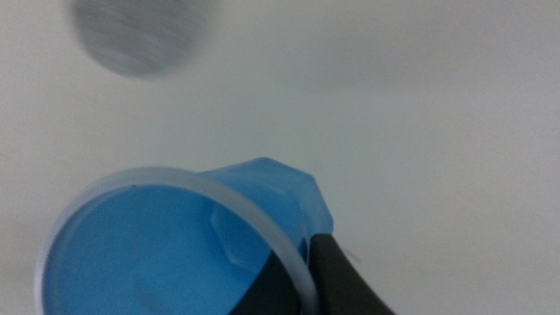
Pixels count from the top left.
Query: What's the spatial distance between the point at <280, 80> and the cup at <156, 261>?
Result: roughly 13.6 cm
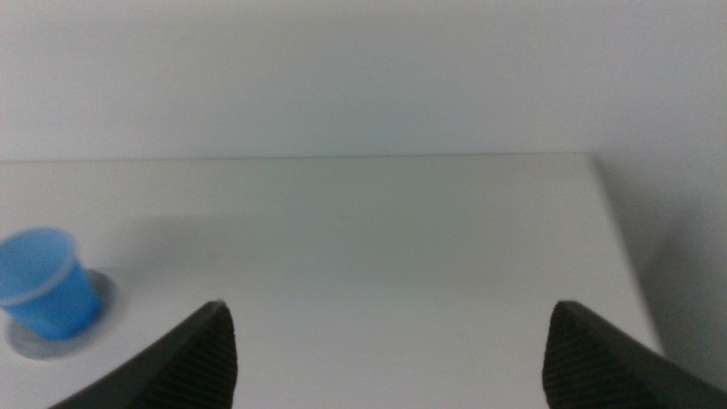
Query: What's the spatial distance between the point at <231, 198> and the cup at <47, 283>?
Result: roughly 20.4 cm
